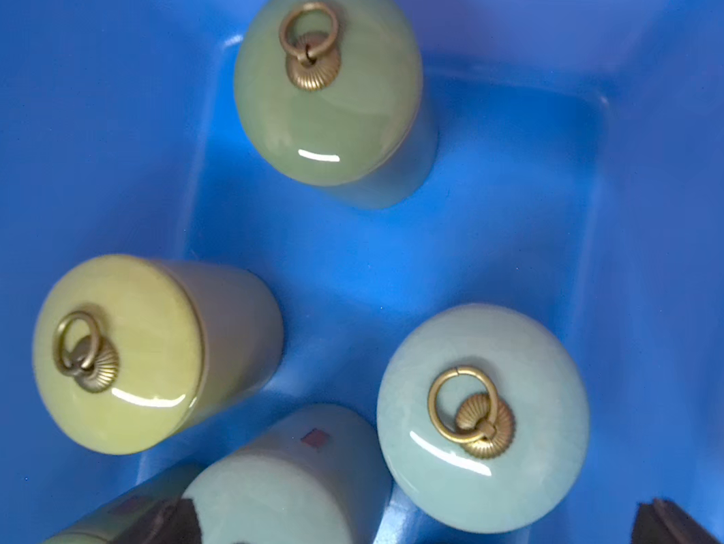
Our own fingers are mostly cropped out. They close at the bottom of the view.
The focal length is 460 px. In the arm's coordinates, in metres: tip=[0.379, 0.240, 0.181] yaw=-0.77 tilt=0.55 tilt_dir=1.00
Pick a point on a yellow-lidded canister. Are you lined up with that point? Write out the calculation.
Yellow-lidded canister: pixel (156, 342)
Spot straight below the gripper: (449, 437)
Error right in the picture ~ -0.121 m
Error up in the picture ~ 0.027 m
Picture right, in the arm's axes = (cos(yaw), sin(yaw)) = (cos(-0.77), sin(-0.77)) = (0.718, -0.696)
Picture up, in the arm's axes = (-sin(yaw), cos(yaw)) = (0.696, 0.718)
Move = error right * picture right + error up * picture up = -0.121 * (0.718, -0.696) + 0.027 * (0.696, 0.718) = (-0.068, 0.104) m
Goal = tip + move = (0.379, 0.240) + (-0.068, 0.104) = (0.311, 0.344) m
Length of the move = sqrt((-0.068)**2 + 0.104**2) = 0.124 m
Lined up (within 0.02 m)? 0.124 >= 0.02, so no
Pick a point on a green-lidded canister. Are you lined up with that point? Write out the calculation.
Green-lidded canister: pixel (333, 111)
Spot straight below the gripper: (449, 437)
Error right in the picture ~ -0.047 m
Error up in the picture ~ 0.115 m
Picture right, in the arm's axes = (cos(yaw), sin(yaw)) = (cos(-0.77), sin(-0.77)) = (0.718, -0.696)
Picture up, in the arm's axes = (-sin(yaw), cos(yaw)) = (0.696, 0.718)
Move = error right * picture right + error up * picture up = -0.047 * (0.718, -0.696) + 0.115 * (0.696, 0.718) = (0.046, 0.115) m
Goal = tip + move = (0.379, 0.240) + (0.046, 0.115) = (0.425, 0.355) m
Length of the move = sqrt(0.046**2 + 0.115**2) = 0.124 m
Lined up (within 0.02 m)? 0.124 >= 0.02, so no
